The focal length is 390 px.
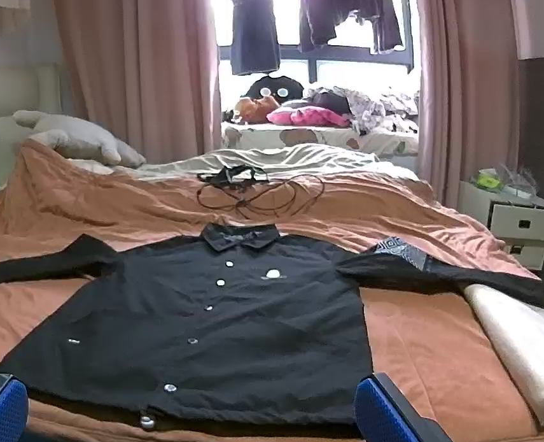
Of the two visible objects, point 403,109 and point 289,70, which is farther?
point 289,70

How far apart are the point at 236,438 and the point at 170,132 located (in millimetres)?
1817

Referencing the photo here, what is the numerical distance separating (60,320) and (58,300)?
101mm

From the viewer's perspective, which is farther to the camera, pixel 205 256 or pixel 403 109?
pixel 403 109

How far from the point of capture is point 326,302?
67.3cm

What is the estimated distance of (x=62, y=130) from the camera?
1.35m

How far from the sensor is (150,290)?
70.2 cm

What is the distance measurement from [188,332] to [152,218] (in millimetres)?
646

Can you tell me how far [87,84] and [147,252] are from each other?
1454 millimetres

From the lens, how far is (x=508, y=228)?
1.63 metres

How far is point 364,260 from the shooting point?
0.79 m

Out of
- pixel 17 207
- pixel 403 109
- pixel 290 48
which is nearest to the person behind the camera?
pixel 17 207

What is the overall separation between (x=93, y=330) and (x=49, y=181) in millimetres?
855

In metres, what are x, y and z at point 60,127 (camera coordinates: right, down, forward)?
(-0.817, -0.397, 1.368)

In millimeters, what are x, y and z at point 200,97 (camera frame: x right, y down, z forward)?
(-343, -641, 1926)

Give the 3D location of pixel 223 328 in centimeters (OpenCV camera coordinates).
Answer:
(-7.2, 16.5, 58.6)

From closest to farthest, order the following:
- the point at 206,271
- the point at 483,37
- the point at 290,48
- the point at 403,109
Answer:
the point at 206,271
the point at 483,37
the point at 403,109
the point at 290,48

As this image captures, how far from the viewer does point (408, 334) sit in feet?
1.96

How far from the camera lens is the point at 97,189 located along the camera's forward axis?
1.22 metres

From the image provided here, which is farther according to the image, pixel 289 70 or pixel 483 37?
pixel 289 70

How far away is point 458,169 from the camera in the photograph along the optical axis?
1.93 meters

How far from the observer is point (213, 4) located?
1.82m

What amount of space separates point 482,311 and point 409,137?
160.2 cm
